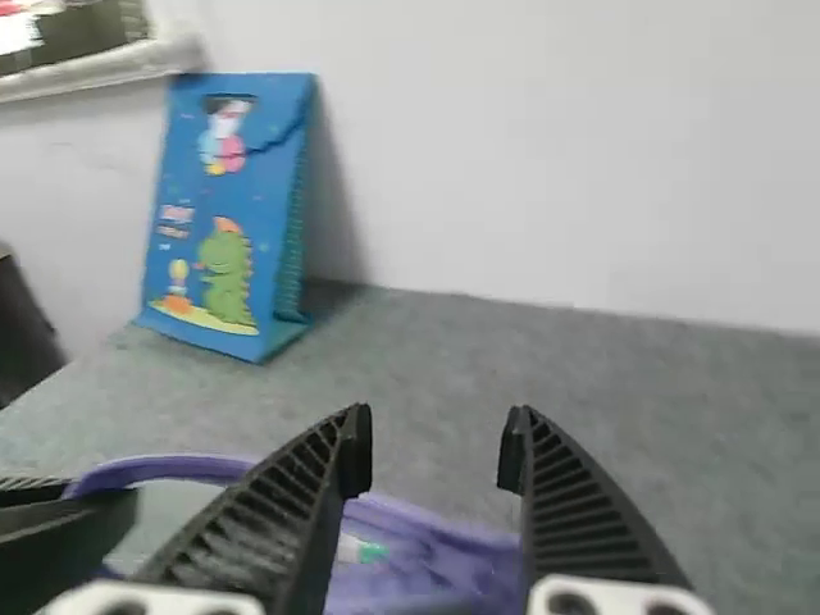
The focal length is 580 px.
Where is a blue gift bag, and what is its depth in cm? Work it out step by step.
Pixel: (232, 212)
Edge pixels: (220, 351), (232, 73)
Size in the image = √((232 − 220)² + (351 − 73)²) = 278 px
Real size ≈ 27.3 cm
Depth = focal length × real size / size in the image = 580 × 27.3 / 278 = 57.0 cm
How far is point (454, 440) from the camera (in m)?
0.407
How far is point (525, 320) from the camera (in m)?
0.508
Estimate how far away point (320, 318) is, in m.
0.585
